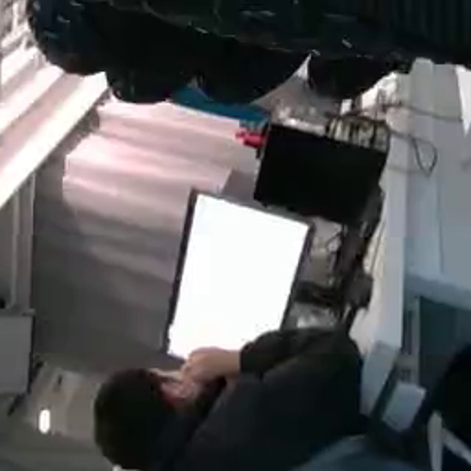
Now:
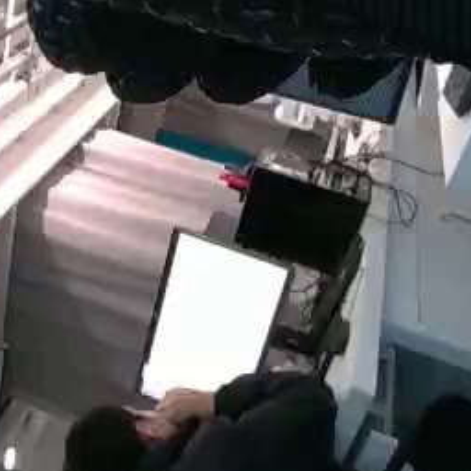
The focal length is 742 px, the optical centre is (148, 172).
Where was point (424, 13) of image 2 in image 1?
on the gripper
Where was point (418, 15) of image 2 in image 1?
on the gripper
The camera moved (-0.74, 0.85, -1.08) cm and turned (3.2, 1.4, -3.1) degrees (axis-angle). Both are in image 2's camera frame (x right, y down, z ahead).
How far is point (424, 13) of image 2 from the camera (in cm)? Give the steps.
In image 1: it moves with the camera, so can't triangulate
Depth by eye ≈ 6.0 cm
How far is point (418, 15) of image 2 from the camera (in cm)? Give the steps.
In image 1: it moves with the camera, so can't triangulate
Depth by eye ≈ 6.0 cm
